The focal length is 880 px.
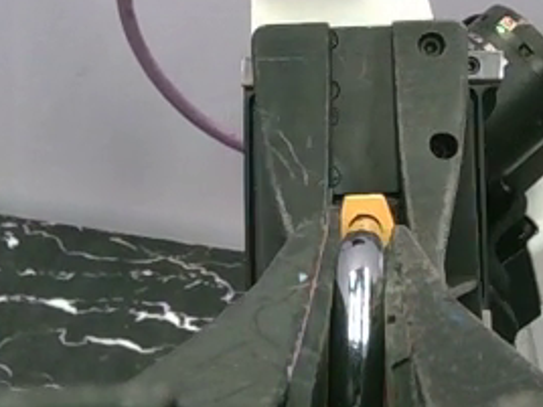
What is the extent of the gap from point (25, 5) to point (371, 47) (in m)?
0.617

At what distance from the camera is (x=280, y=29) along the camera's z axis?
0.249 metres

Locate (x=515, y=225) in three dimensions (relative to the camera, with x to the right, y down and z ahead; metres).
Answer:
(0.105, 0.009, 0.368)

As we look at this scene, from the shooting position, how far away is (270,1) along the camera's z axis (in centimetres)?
27.3

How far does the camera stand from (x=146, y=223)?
0.902 metres

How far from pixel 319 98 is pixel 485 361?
0.514 ft

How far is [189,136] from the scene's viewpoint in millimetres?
862

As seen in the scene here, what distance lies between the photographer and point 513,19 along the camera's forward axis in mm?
331

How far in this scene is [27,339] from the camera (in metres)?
0.767

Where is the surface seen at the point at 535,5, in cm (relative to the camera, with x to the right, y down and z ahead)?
(23.5, -17.6, 74.5)

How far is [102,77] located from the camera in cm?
83.5

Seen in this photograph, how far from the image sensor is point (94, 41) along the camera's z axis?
0.816 meters

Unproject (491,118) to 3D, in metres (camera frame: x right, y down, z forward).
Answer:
(0.084, -0.032, 0.324)

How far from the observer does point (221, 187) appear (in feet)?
2.921
